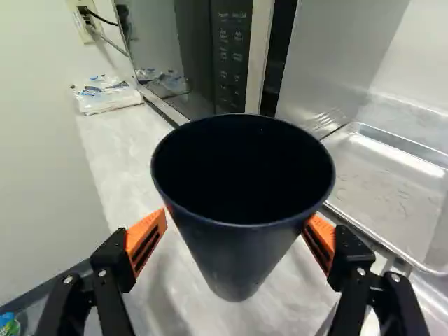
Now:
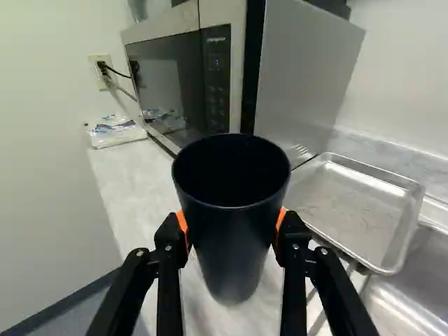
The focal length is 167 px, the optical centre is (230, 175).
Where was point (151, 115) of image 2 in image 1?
[146, 76]
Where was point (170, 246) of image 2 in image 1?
moved
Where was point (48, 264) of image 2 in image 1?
[53, 236]
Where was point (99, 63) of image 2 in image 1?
[80, 8]
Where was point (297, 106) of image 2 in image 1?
[340, 53]
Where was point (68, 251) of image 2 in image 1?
[72, 223]
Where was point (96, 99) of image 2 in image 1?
[80, 54]
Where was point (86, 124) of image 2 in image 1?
[73, 86]
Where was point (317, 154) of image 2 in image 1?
[344, 124]
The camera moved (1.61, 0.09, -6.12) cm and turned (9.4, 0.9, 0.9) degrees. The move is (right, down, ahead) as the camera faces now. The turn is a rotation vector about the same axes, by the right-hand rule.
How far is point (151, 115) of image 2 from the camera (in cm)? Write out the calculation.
Same point in image 1: (146, 76)
Lens distortion: small
Without the rotation = (146, 76) rotated by (-9.4, -0.9, -0.9) degrees = (148, 111)
Shift in y = 111 - 115 = -4 px, too small to triangulate
Depth by eye: about 51.2 cm
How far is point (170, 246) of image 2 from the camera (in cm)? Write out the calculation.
Same point in image 1: it moved, so can't triangulate
Depth by eye: about 12.0 cm
